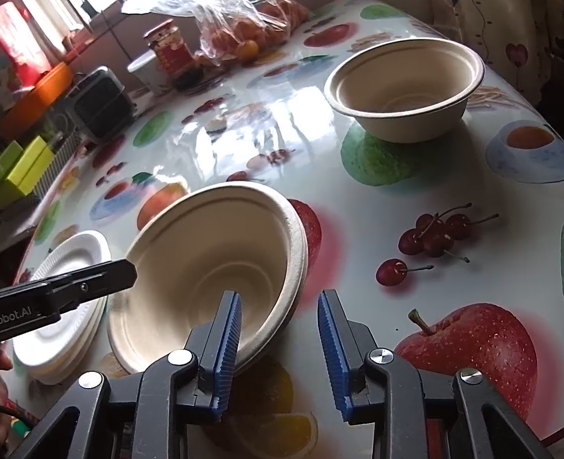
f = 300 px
Please compare the spot at <293, 79> and the spot at <86, 9> and say which is nearer to the camera. The spot at <293, 79>.
At what distance from the camera does the spot at <25, 179> appear? Use cm. 53.2 cm.
What distance separates the spot at <465, 346> from the camera? Use cm. 12.8 cm.
What is the depth value of the spot at <521, 147>? Use cm. 16.9 cm.
